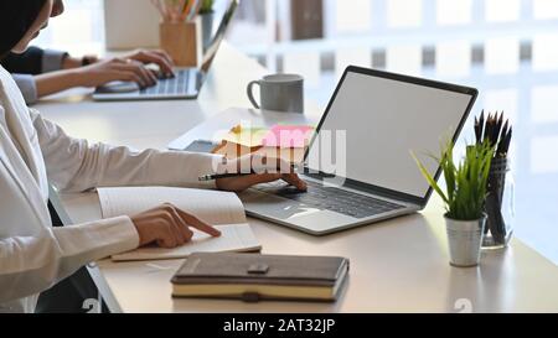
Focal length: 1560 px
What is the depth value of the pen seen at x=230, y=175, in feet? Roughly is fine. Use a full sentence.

The photo places the pen seen at x=230, y=175 at a depth of 7 ft.

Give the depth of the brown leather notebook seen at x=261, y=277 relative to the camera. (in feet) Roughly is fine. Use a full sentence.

The distance between the lens and the brown leather notebook seen at x=261, y=277 is 6 ft.

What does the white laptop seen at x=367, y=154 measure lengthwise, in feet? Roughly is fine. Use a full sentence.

The span of the white laptop seen at x=367, y=154 along its longest direction is 1 ft.

